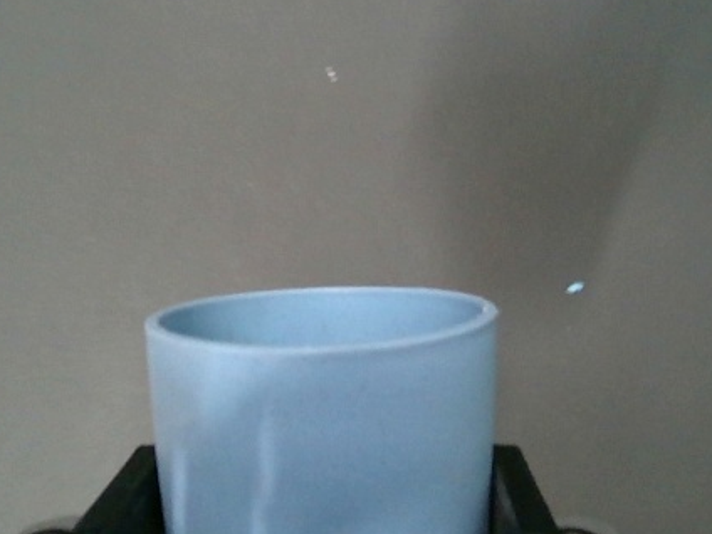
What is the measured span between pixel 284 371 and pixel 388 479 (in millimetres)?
27

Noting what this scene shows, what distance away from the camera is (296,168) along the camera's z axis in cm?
30.0

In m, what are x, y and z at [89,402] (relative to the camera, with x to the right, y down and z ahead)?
(-0.133, 0.068, 0.327)

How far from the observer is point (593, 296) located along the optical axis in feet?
1.01

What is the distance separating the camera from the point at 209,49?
0.953 ft

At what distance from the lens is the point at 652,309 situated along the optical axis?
30.9cm

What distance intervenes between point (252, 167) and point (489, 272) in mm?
122

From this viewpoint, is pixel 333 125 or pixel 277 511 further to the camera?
pixel 333 125

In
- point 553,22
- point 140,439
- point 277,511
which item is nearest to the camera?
point 277,511

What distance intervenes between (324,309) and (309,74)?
14.6cm

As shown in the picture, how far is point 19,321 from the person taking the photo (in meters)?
0.32

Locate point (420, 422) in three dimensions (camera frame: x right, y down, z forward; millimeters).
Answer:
(11, 27, 115)

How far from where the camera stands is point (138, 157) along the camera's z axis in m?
0.30

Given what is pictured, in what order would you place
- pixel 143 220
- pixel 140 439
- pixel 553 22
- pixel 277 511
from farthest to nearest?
pixel 140 439 > pixel 143 220 > pixel 553 22 > pixel 277 511

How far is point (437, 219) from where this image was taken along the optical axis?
30.3cm

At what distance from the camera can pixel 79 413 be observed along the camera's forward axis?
328 millimetres

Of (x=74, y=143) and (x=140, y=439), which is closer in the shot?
(x=74, y=143)

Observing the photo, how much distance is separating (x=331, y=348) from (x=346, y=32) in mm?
214

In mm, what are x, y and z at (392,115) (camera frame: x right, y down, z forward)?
(16, -69, 294)

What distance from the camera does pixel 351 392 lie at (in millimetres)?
109

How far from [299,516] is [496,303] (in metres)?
0.21

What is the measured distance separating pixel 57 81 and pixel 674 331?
313mm
